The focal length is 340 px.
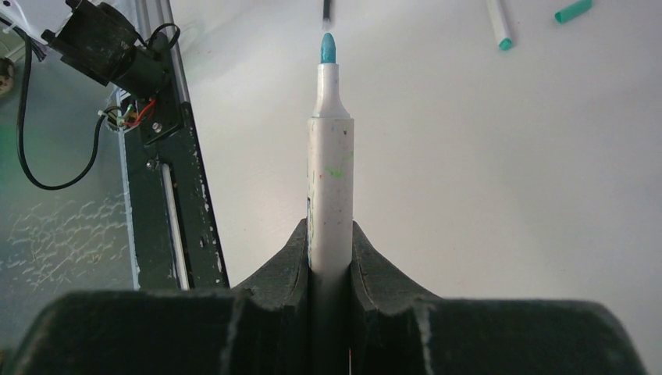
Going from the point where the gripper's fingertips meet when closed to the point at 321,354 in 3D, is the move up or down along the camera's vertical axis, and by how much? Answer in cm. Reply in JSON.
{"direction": "down", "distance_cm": 2.7}

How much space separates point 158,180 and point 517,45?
0.469 m

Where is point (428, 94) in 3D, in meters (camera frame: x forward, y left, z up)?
(0.368, -0.104, 0.102)

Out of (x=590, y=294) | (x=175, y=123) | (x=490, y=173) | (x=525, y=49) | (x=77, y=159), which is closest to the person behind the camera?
(x=590, y=294)

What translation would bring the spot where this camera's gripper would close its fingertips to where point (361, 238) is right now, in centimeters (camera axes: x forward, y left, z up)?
(-3.3, -1.1, -0.1)

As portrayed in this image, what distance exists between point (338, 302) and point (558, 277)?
27.1 cm

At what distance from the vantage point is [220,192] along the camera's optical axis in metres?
0.425

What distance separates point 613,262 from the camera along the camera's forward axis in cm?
27.0

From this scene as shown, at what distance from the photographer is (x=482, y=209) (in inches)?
12.42

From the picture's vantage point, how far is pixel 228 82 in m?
0.478

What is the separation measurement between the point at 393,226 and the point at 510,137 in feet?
0.469

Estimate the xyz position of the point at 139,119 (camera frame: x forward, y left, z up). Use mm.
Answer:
(497, 290, 101)

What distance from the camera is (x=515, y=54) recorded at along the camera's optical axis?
34.8 cm

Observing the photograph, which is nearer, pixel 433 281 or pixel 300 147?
pixel 433 281

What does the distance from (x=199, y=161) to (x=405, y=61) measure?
29.3cm

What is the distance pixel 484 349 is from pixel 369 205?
12.73 inches

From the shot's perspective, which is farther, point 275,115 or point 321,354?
point 275,115

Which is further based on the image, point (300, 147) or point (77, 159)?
point (77, 159)

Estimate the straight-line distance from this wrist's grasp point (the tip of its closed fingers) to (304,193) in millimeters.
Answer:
237

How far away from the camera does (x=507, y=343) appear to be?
32mm

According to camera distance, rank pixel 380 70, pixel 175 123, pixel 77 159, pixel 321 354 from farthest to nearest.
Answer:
pixel 77 159, pixel 175 123, pixel 380 70, pixel 321 354

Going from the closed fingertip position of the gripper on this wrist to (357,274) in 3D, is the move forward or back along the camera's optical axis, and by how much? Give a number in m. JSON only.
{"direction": "back", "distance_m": 0.062}

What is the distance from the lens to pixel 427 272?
316 mm

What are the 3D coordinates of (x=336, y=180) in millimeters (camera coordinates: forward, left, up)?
(86, -1, 2)

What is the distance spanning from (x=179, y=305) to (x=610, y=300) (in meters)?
0.338

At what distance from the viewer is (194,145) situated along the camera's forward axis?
46.2 cm

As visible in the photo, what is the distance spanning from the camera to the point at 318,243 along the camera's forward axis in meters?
0.089
